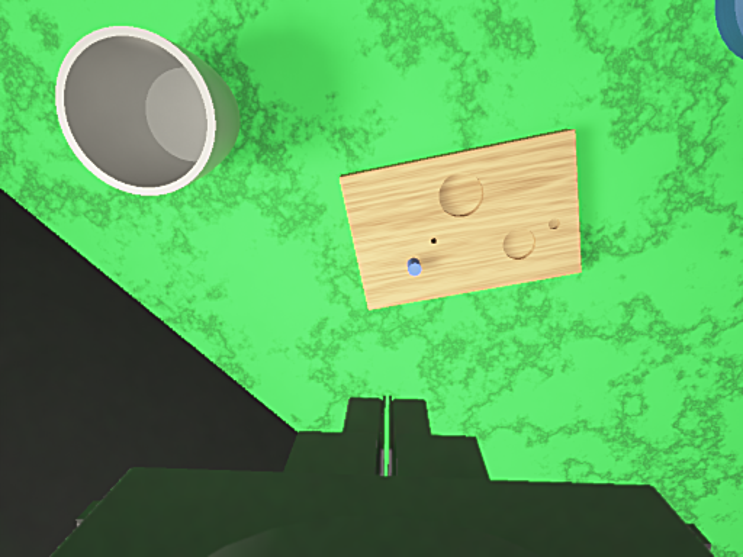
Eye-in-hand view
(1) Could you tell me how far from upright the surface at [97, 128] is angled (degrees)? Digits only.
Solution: 4
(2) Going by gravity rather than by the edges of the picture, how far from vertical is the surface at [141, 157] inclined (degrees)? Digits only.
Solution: 8
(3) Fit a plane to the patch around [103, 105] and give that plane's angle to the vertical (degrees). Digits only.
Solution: 6
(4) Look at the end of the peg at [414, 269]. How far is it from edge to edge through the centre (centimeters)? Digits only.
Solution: 1
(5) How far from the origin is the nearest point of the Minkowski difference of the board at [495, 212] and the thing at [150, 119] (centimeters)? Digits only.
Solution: 7
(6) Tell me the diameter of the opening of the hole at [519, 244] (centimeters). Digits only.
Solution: 2
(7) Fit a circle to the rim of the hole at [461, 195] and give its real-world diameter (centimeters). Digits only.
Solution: 3
